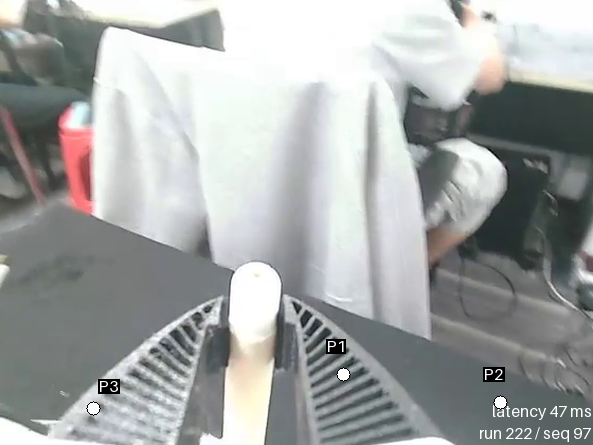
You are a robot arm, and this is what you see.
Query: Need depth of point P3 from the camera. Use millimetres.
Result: 88 millimetres
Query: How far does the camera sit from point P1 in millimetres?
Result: 101 millimetres
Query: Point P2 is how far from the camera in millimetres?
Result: 452 millimetres
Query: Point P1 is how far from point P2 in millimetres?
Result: 416 millimetres
